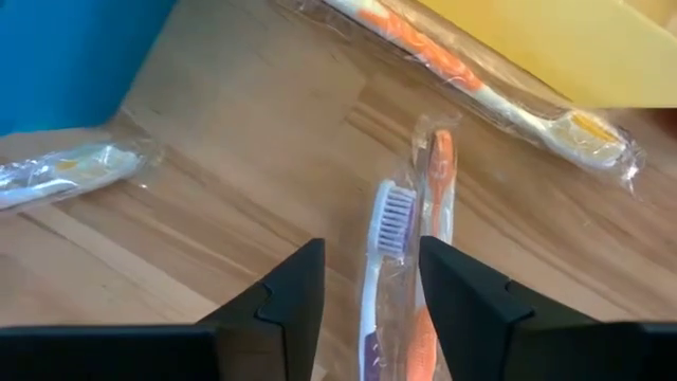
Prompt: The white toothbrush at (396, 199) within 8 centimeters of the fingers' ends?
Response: yes

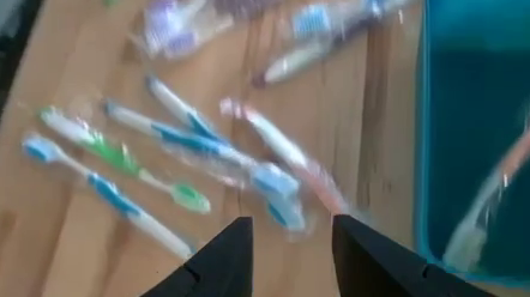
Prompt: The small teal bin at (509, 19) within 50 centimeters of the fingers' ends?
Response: yes

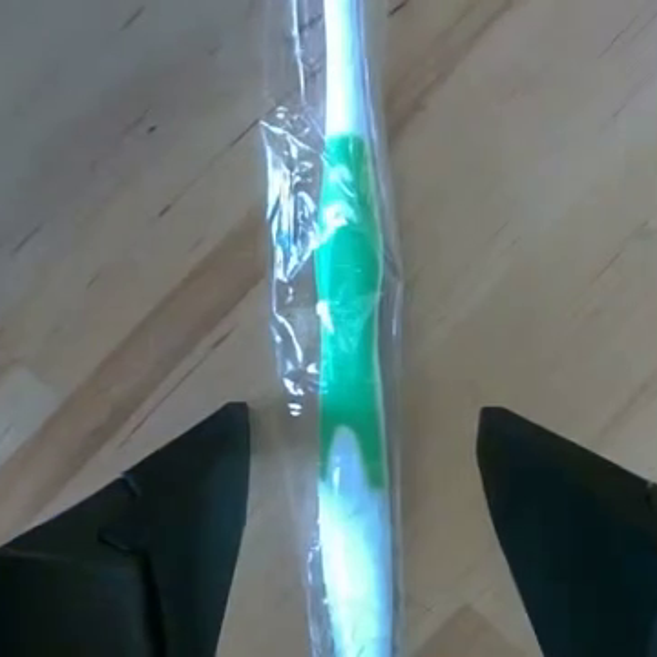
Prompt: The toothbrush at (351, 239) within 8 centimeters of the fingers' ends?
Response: yes

